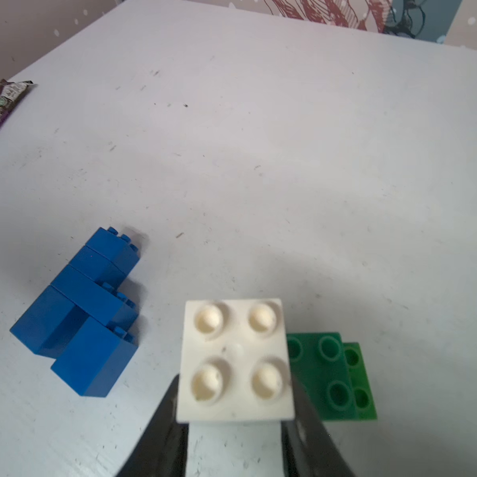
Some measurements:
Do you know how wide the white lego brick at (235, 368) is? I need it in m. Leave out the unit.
0.031
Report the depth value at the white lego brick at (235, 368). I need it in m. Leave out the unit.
0.077
